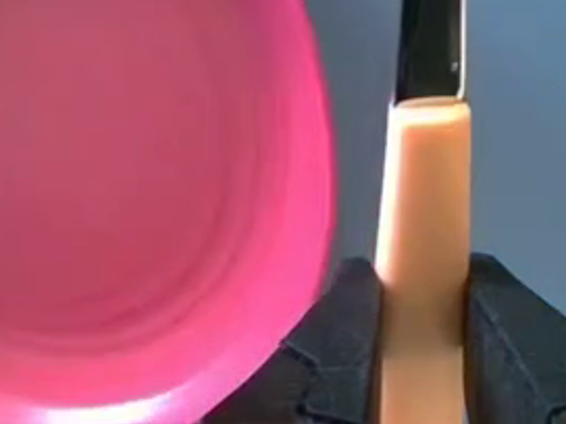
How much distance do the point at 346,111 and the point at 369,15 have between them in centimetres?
3.0

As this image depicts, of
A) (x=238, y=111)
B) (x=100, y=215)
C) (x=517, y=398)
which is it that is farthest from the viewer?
(x=100, y=215)

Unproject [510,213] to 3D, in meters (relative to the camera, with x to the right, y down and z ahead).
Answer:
(0.071, 0.000, 0.205)

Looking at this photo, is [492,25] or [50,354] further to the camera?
[50,354]

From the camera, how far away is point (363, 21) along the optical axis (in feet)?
0.639

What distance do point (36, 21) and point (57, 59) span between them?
0.013m

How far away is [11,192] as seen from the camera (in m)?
0.257

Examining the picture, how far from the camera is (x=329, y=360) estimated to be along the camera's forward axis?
0.072 metres

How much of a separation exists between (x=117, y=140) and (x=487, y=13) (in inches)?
5.05

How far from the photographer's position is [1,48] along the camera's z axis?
23.4 centimetres

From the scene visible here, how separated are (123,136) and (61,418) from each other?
0.359 ft

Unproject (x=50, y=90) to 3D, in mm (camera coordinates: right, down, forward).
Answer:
(-78, -42, 235)

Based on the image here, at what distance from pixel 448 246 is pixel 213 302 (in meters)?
0.151

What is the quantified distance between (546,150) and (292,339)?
0.470 ft

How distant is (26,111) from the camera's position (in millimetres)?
241

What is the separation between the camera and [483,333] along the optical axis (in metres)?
0.080

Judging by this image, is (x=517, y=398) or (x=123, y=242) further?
(x=123, y=242)

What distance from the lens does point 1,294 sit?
10.89 inches

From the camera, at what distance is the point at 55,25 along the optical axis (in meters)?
0.224

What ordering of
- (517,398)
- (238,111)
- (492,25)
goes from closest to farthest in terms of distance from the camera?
(517,398), (492,25), (238,111)

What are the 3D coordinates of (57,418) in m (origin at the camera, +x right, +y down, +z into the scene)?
(-0.082, 0.076, 0.262)

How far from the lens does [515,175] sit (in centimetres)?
20.0

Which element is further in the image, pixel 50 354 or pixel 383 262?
pixel 50 354
